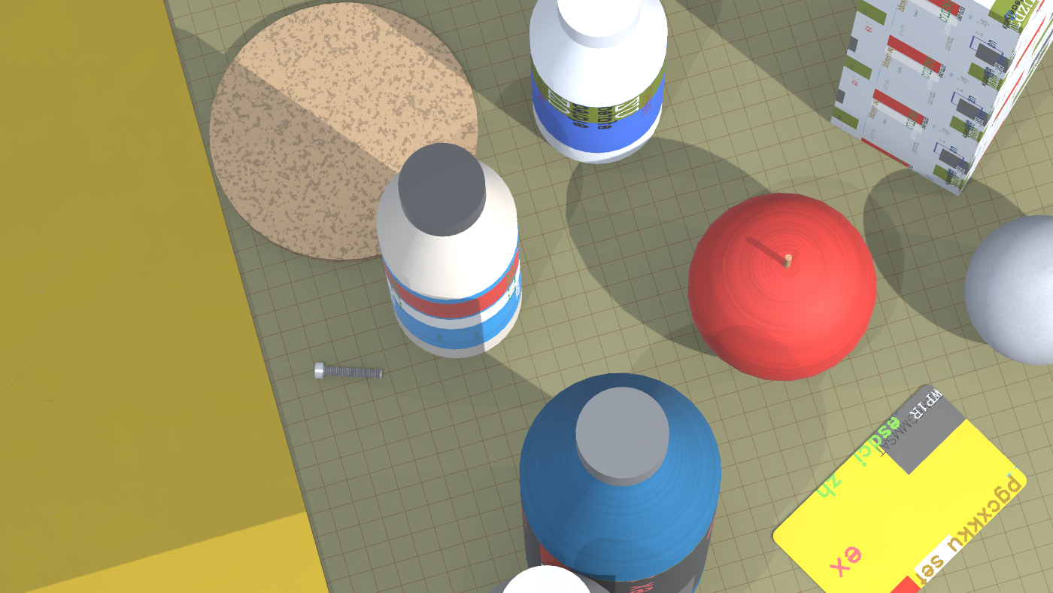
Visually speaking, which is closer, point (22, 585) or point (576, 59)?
point (576, 59)

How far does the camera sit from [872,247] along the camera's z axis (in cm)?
133.4

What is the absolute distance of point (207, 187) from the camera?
2036mm

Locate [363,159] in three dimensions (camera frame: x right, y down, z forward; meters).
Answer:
(-0.063, -0.053, 1.342)

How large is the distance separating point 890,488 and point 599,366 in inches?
4.73

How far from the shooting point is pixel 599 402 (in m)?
1.109

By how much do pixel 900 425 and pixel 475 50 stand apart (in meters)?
0.222

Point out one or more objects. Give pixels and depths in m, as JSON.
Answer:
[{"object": "coaster", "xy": [332, 123], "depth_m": 1.345}, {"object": "card", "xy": [901, 502], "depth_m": 1.308}]

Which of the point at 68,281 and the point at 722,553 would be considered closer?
the point at 722,553

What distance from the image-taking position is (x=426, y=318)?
127.2 centimetres

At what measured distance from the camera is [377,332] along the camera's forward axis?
52.30 inches

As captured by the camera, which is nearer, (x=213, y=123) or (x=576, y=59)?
(x=576, y=59)

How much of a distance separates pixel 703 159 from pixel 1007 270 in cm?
13.5

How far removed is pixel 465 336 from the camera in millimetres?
1293

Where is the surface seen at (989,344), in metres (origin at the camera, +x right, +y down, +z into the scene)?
(0.174, 0.018, 1.297)

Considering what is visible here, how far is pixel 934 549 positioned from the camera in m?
1.303

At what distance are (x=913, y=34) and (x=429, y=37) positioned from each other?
8.98 inches

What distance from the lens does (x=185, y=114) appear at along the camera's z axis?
2048 mm
